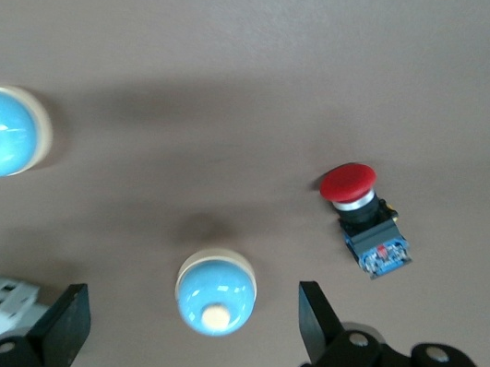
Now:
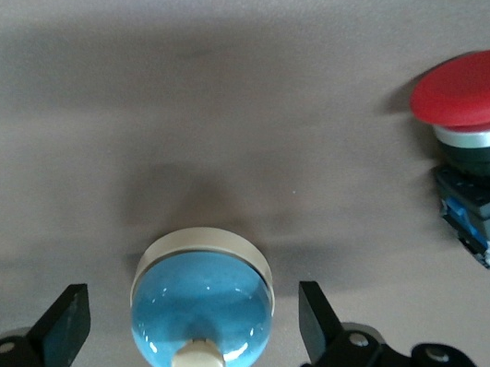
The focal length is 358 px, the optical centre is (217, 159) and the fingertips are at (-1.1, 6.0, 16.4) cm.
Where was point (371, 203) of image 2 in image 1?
[308, 236]
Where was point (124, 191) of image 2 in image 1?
[177, 226]
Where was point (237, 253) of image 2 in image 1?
[237, 261]
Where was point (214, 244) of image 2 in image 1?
[225, 256]
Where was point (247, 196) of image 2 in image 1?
[242, 231]
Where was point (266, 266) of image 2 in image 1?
[252, 268]
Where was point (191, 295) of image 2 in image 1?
[214, 283]
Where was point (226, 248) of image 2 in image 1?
[232, 258]
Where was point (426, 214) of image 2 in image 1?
[337, 242]
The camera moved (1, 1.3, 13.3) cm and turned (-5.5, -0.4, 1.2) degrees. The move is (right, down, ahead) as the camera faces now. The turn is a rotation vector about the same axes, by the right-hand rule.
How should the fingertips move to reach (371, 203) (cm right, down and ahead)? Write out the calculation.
In image 1: (308, 236)
Lens distortion: small
With the camera's turn undone = (308, 236) rotated by (5.5, 0.4, -1.2) degrees = (310, 199)
Parallax in x = 310 − 371 = -61 px
Pixels from centre = 310 − 217 = 93 px
Depth = (focal length × move right − pixels from centre × move ahead) / parallax = (358 × 1 − 93 × 13.3) / (-61) = (358 − 1236.9) / (-61) = -878.9 / (-61) = 14.4 cm
Right of the camera = (x − centre x) × depth / focal length = (371 − 217) × 14.4 / 358 = 6.2 cm
Down from the camera = (y − centre y) × depth / focal length = (203 − 159) × 14.4 / 358 = 1.8 cm
Offset = (right, down, depth) − fingertips = (6.2, 1.8, 14.4) − (-1.1, 6.0, 16.4) = (7.3, -4.2, -2.0) cm
Would closing now pinch that exact spot? no
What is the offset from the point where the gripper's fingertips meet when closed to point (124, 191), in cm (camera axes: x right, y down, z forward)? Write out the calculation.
In image 1: (177, 226)
Lens distortion: small
With the camera's turn undone = (177, 226) rotated by (5.5, 0.4, -1.2) degrees = (181, 192)
Parallax in x = 181 − 124 = 57 px
Pixels from centre = 181 − 217 = -36 px
Depth = (focal length × move right − pixels from centre × move ahead) / parallax = (358 × 1 − (-36) × 13.3) / 57 = (358 − (-478.8)) / 57 = 836.8 / 57 = 14.7 cm
Right of the camera = (x − centre x) × depth / focal length = (124 − 217) × 14.7 / 358 = -3.8 cm
Down from the camera = (y − centre y) × depth / focal length = (191 − 159) × 14.7 / 358 = 1.3 cm
Offset = (right, down, depth) − fingertips = (-3.8, 1.3, 14.7) − (-1.1, 6.0, 16.4) = (-2.7, -4.7, -1.7) cm
Would closing now pinch that exact spot? no
